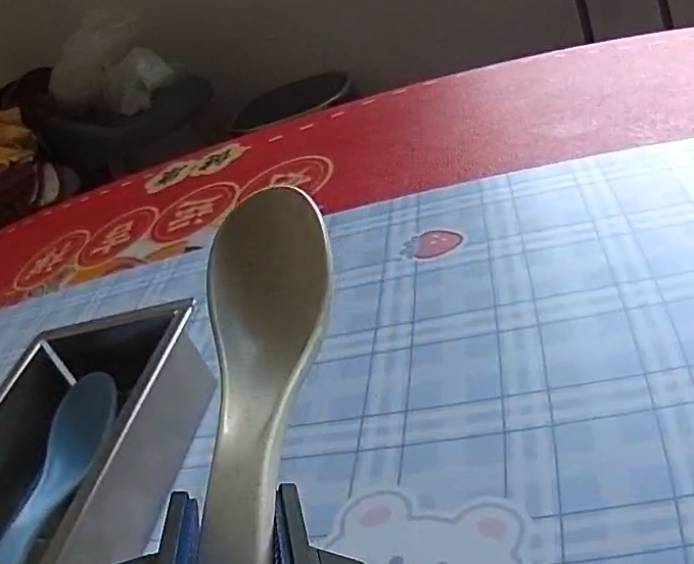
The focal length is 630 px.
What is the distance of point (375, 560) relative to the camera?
17.2 centimetres

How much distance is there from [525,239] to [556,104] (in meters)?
0.161

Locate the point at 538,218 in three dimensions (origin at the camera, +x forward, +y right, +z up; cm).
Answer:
(29.3, 9.2, 3.2)

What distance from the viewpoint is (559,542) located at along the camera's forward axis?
158 millimetres

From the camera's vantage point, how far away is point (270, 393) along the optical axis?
0.420 ft

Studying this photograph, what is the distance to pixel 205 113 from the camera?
1.260 metres

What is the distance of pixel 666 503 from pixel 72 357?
0.840 ft

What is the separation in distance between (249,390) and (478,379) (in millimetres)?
114

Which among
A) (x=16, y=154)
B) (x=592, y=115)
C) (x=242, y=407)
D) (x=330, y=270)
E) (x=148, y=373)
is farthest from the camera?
(x=16, y=154)

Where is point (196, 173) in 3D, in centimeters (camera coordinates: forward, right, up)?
(52.6, -12.6, 9.5)

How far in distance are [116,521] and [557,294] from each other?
185mm

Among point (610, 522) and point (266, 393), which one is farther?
point (610, 522)

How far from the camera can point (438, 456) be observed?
0.198 meters

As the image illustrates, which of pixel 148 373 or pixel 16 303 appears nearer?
pixel 148 373

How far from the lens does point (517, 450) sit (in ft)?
0.622

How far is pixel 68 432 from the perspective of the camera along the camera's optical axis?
0.815ft

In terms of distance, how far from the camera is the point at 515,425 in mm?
198

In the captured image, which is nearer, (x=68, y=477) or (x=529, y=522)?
(x=529, y=522)

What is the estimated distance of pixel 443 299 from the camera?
0.266 metres

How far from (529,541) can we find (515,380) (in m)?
0.065

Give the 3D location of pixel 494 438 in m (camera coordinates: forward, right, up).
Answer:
(0.196, 0.049, -0.049)

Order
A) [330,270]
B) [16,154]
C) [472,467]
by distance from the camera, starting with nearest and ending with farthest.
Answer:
[330,270] → [472,467] → [16,154]

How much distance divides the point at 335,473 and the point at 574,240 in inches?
5.85
